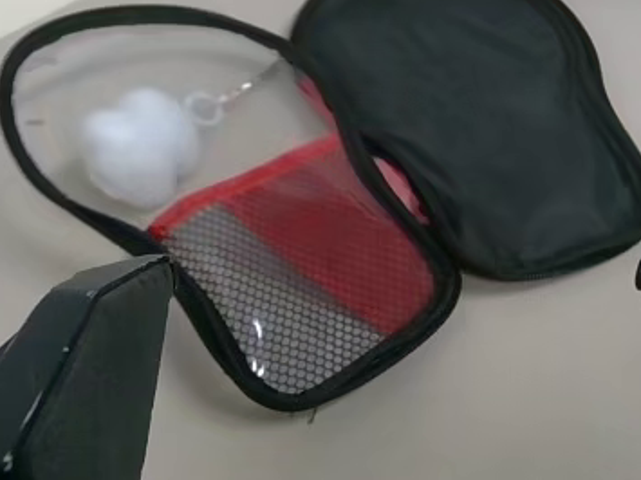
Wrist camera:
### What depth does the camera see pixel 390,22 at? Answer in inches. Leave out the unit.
14.7

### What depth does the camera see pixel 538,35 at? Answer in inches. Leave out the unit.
14.3

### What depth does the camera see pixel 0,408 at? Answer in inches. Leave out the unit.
2.5

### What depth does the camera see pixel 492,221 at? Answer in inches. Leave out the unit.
11.5

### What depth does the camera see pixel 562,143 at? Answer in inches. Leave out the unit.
12.6

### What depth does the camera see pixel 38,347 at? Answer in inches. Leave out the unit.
2.8

